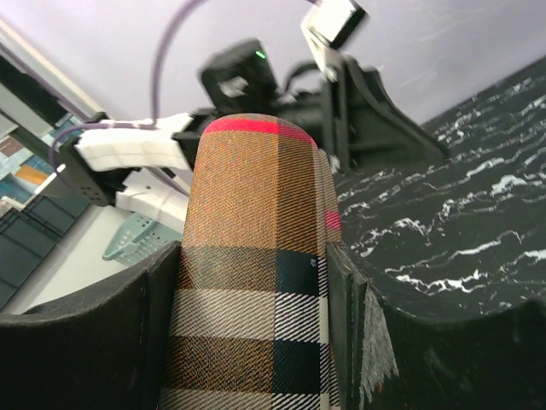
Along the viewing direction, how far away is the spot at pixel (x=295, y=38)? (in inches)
25.2 in
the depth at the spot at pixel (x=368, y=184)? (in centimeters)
67.0 cm
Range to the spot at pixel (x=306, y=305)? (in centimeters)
12.3 cm
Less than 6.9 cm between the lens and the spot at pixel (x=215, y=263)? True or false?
false
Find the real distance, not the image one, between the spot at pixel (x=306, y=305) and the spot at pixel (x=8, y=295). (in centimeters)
240.0 cm
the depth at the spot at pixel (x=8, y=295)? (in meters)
1.908 m
